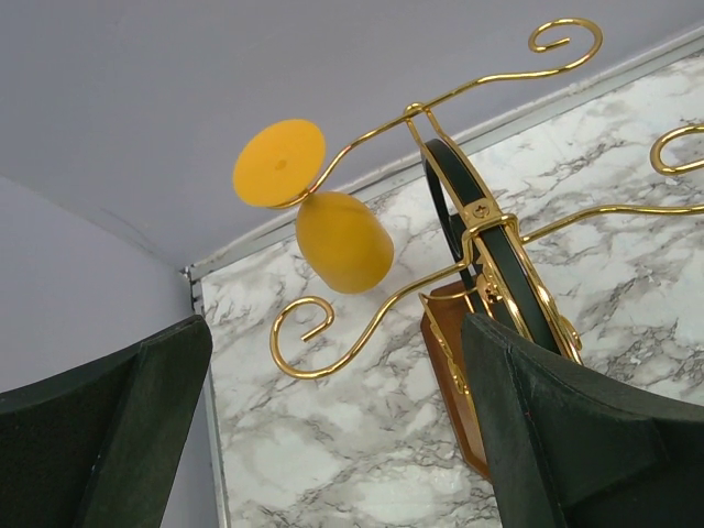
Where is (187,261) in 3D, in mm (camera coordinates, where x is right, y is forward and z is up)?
(-260, 664, 13)

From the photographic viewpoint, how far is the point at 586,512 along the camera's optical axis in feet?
0.24

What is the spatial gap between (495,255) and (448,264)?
32.2 cm

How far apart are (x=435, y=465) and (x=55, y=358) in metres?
0.39

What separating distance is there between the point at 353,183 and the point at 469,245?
42.1 centimetres

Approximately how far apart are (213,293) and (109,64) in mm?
317

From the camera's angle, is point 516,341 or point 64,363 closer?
point 516,341

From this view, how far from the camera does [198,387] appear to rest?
0.450ft

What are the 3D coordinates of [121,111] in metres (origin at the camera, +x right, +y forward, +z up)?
(-0.237, 0.431, 0.160)

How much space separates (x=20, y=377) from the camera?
14.82 inches

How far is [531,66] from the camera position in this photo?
52.4 centimetres

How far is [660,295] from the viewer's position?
426mm

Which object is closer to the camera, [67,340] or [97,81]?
[97,81]

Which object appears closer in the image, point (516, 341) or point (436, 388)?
point (516, 341)

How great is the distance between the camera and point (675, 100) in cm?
50.0

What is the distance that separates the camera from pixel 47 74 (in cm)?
38.1

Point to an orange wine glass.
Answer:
(341,239)

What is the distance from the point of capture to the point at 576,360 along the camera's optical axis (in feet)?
0.58
